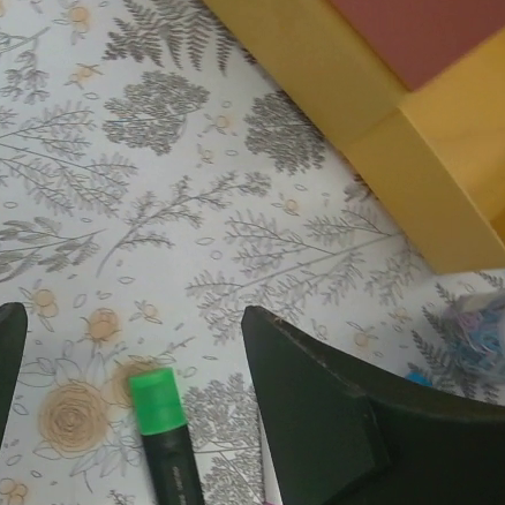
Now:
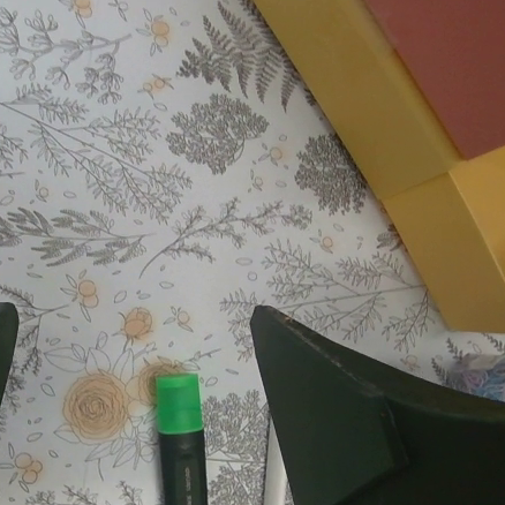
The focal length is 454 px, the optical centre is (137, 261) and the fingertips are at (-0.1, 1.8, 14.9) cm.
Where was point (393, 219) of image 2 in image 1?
[357, 168]
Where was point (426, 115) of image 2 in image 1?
[363, 52]
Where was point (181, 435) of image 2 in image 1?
[165, 433]
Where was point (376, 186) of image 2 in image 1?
[333, 136]
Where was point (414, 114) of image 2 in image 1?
[352, 53]
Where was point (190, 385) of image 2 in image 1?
[167, 380]
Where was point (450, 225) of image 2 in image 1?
[413, 164]
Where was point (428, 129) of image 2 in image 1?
[368, 66]
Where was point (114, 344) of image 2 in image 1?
[81, 350]
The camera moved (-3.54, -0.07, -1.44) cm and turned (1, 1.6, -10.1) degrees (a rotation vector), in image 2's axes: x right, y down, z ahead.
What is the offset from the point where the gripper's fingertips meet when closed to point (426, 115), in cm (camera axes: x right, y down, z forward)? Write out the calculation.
Match in image 1: (363, 52)
Lens distortion: small
With the camera's turn undone = (363, 52) rotated by (-1, -1.6, 10.1) degrees = (377, 105)
Parallax in x = 377 - 426 = -49 px
Pixels from centre = 377 - 137 = 240 px
Depth = (focal length * move right - pixels from centre * move ahead) / parallax = (454 * (-3.54) - 240 * (-1.44)) / (-49) = (-1607.16 - (-345.6)) / (-49) = -1261.56 / (-49) = 25.7 cm
Right of the camera ~ 16.6 cm
Down from the camera ~ -8.4 cm
From the fingertips = (right, down, depth) - fingertips = (16.6, -8.4, 25.7) - (-0.1, 1.8, 14.9) = (16.7, -10.2, 10.8) cm
Would the fingertips close on that exact spot? no
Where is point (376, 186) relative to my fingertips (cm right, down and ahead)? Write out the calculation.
Match in image 1: (333, 136)
Lens distortion: small
With the camera's turn undone = (333, 136) rotated by (-1, -1.6, 10.1) degrees = (335, 180)
Parallax in x = 335 - 376 = -41 px
Pixels from centre = 335 - 137 = 198 px
Depth = (focal length * move right - pixels from centre * move ahead) / parallax = (454 * (-3.54) - 198 * (-1.44)) / (-41) = (-1607.16 - (-285.12)) / (-41) = -1322.04 / (-41) = 32.2 cm
Right of the camera ~ 17.1 cm
Down from the camera ~ -5.4 cm
From the fingertips = (right, down, depth) - fingertips = (17.1, -5.4, 32.2) - (-0.1, 1.8, 14.9) = (17.2, -7.2, 17.3) cm
Would the fingertips close on that exact spot? no
